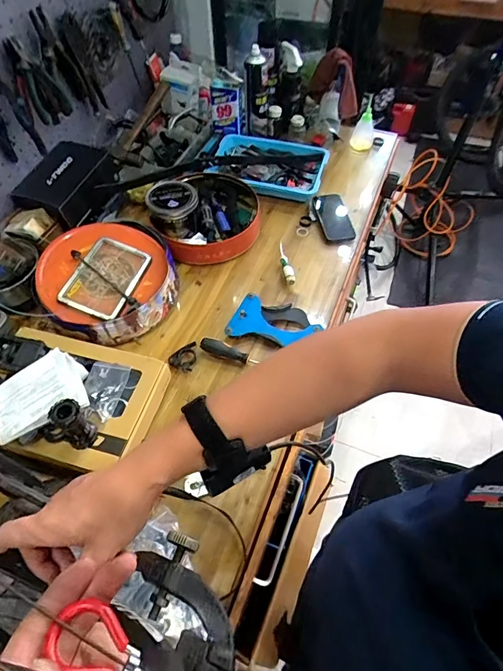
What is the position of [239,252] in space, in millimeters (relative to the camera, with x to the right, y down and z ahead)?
(-29, -205, 990)

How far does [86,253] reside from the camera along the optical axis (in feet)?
2.848

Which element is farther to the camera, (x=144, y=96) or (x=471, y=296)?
(x=471, y=296)

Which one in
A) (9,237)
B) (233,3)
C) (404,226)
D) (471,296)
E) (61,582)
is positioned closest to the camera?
(61,582)

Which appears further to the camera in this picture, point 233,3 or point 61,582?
point 233,3

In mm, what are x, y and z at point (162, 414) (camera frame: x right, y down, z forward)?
(-164, 145, 741)

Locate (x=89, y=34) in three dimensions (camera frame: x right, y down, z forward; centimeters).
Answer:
(-39.0, -72.3, 96.7)

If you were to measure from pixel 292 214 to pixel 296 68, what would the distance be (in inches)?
18.16

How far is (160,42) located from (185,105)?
0.541 feet

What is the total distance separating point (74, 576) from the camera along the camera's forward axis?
23.2cm

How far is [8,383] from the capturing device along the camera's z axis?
2.251 feet

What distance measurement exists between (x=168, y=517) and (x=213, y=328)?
400 mm

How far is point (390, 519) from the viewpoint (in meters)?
0.359

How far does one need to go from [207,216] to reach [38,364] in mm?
556

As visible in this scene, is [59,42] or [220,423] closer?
[220,423]

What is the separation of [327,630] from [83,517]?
0.726 ft

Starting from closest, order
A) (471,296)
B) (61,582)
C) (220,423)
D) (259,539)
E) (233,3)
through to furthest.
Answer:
(61,582) → (220,423) → (259,539) → (233,3) → (471,296)

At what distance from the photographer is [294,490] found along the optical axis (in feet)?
2.999

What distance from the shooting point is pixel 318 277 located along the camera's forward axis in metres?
0.993

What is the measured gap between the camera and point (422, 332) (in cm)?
32.0

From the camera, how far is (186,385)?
793mm

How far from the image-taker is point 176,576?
305 millimetres

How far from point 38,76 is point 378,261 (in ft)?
5.505
